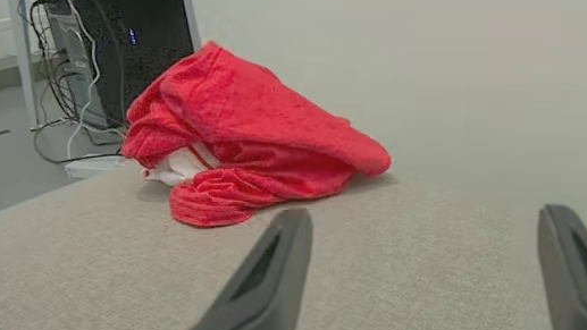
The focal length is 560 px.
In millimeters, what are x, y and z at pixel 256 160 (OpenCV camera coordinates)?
(-29, -4, 473)

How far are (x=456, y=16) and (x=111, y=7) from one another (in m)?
1.498

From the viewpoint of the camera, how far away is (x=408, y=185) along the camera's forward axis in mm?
509

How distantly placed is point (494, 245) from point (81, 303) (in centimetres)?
27.4

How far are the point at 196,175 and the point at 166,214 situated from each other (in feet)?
0.143

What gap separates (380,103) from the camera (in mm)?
876

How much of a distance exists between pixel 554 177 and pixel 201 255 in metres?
0.502

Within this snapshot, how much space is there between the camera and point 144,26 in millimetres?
2058

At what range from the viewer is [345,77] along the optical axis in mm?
911

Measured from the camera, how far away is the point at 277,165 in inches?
18.49

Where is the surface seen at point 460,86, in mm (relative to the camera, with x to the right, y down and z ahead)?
(233, -112, 761)

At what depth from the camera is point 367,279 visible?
0.354 metres

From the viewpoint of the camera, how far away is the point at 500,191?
2.512 ft

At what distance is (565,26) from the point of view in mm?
624

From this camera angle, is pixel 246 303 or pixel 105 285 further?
pixel 105 285

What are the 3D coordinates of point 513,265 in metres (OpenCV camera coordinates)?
(0.144, 0.067, 0.349)

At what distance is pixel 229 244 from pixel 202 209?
4.3 centimetres

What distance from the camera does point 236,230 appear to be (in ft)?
1.463

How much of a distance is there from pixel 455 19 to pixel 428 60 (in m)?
0.075
